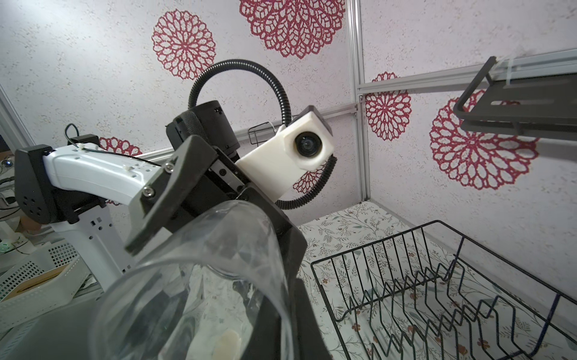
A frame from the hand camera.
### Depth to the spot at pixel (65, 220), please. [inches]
12.9 in

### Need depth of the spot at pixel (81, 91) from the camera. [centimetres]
56.0 cm

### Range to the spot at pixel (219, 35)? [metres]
0.613 m

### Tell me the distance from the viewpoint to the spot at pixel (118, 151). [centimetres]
62.0 cm

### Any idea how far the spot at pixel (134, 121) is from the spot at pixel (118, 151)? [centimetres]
10.3 cm

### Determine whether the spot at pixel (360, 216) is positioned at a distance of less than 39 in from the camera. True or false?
True

